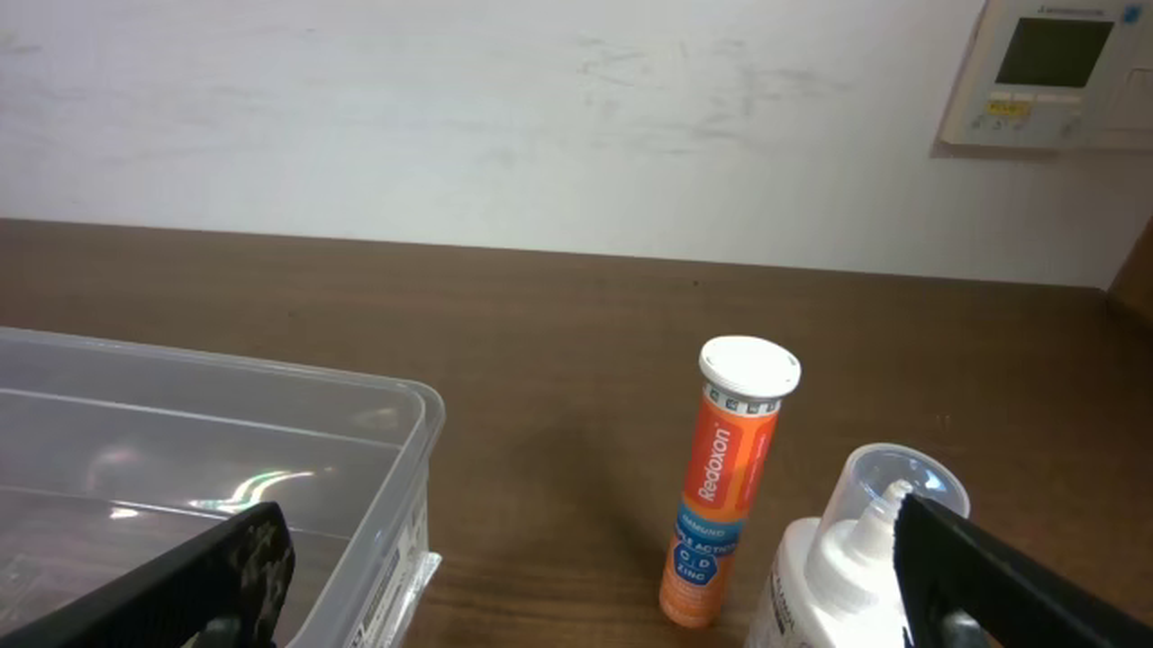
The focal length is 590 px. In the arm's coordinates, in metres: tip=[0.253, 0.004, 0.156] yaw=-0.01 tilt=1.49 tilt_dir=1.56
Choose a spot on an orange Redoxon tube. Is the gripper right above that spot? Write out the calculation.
Orange Redoxon tube: at (750, 369)
Spot straight below the gripper: below the image
Offset right in the image ≈ 0.061 m
Offset up in the image ≈ 0.099 m
Image right, in the arm's axes = (cos(yaw), sin(yaw)) = (cos(-0.01), sin(-0.01)) = (1.000, -0.010)
Image up, in the arm's axes = (-sin(yaw), cos(yaw)) = (0.010, 1.000)
Move = offset right · image right + offset up · image up = 0.061 · (1.000, -0.010) + 0.099 · (0.010, 1.000) = (0.062, 0.098) m
New position = tip + move = (0.253, 0.004) + (0.062, 0.098) = (0.315, 0.102) m
Length of the move = √(0.062² + 0.098²) = 0.116 m
Lined up (within 0.02 m)? 0.116 ≥ 0.02, so no
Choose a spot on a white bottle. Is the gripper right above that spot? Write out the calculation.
White bottle: at (831, 605)
Spot straight below the gripper: below the image
Offset right in the image ≈ 0.077 m
Offset up in the image ≈ 0.040 m
Image right, in the arm's axes = (cos(yaw), sin(yaw)) = (cos(-0.01), sin(-0.01)) = (1.000, -0.010)
Image up, in the arm's axes = (-sin(yaw), cos(yaw)) = (0.010, 1.000)
Move = offset right · image right + offset up · image up = 0.077 · (1.000, -0.010) + 0.040 · (0.010, 1.000) = (0.077, 0.039) m
New position = tip + move = (0.253, 0.004) + (0.077, 0.039) = (0.330, 0.043) m
Length of the move = √(0.077² + 0.039²) = 0.086 m
Lined up (within 0.02 m)? 0.086 ≥ 0.02, so no
